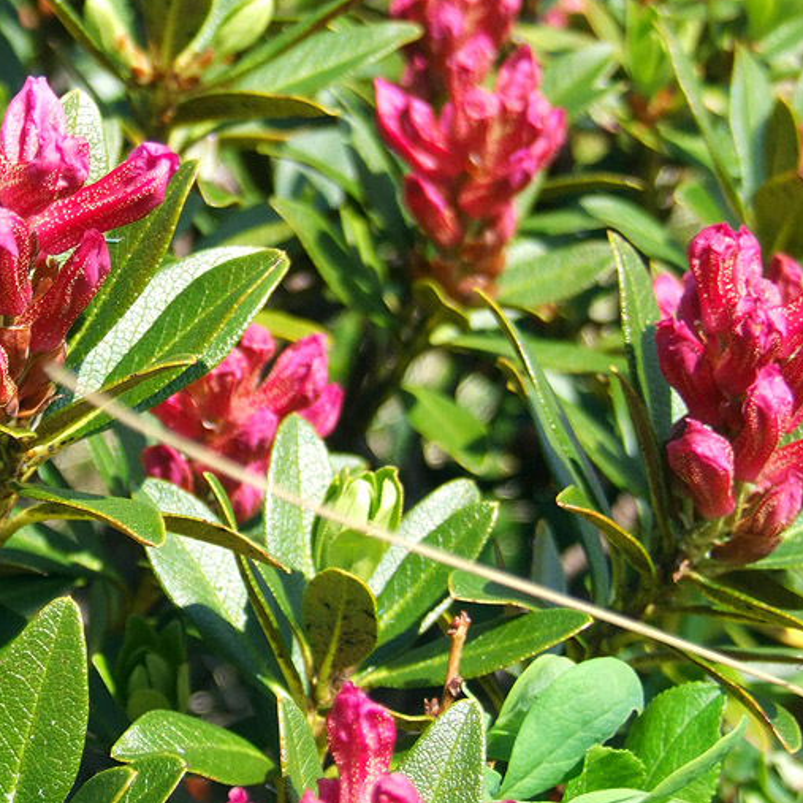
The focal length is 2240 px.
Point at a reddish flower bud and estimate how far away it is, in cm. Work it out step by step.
Location: (704, 468)
Endpoints: (686, 420), (721, 515)
Size in the image = √((721 − 686)² + (515 − 420)²) = 101 px
Actual size ≈ 1.2 cm
Distance from the camera = focal length × actual size / size in the image = 2240 × 1.2 / 101 = 26.6 cm
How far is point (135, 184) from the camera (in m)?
0.230
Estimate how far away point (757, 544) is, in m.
0.264
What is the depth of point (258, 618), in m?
0.257
